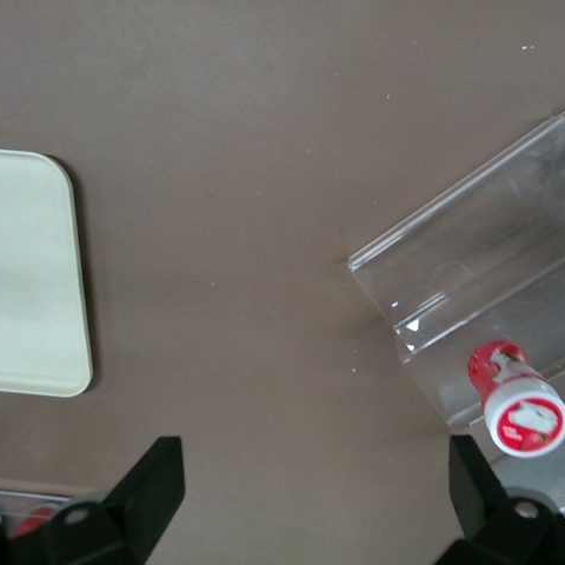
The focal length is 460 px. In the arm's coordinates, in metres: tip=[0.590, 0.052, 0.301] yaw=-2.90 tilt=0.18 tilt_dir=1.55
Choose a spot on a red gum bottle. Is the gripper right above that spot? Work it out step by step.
Red gum bottle: pixel (518, 399)
Spot straight below the gripper: (352, 243)
Offset right in the picture ≈ 0.116 m
Offset up in the picture ≈ -0.071 m
Picture right, in the arm's axes = (cos(yaw), sin(yaw)) = (cos(-2.90), sin(-2.90)) = (-0.971, -0.239)
Picture up, in the arm's axes = (-sin(yaw), cos(yaw)) = (0.239, -0.971)
Move = offset right * picture right + offset up * picture up = 0.116 * (-0.971, -0.239) + (-0.071) * (0.239, -0.971) = (-0.130, 0.041) m
New position = tip + move = (0.590, 0.052) + (-0.130, 0.041) = (0.460, 0.093) m
Length of the move = sqrt((-0.130)^2 + 0.041^2) = 0.136 m
Lined up (within 0.02 m)? 0.136 >= 0.02, so no
